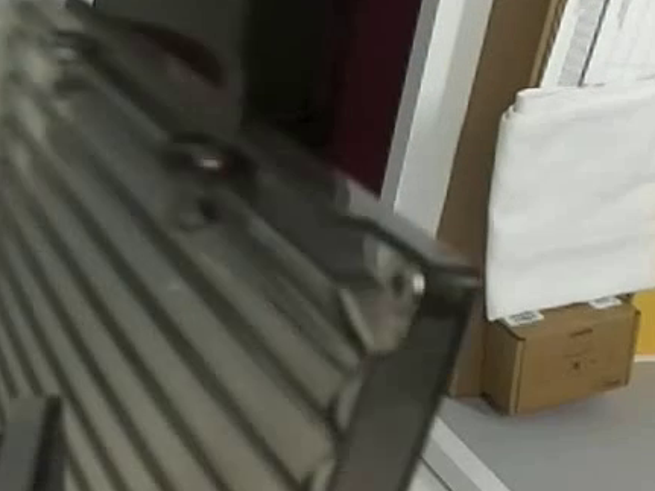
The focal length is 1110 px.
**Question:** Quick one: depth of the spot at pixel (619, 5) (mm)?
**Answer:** 977 millimetres.

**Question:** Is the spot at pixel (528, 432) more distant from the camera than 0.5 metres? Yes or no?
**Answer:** Yes.

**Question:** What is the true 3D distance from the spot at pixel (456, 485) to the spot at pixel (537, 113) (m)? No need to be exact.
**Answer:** 0.32 metres.

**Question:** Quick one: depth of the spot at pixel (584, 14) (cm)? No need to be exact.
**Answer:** 97 centimetres.

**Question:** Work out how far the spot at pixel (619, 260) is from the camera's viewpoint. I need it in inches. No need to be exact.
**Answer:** 42 inches.

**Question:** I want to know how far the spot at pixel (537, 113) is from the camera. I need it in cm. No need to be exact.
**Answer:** 97 centimetres.

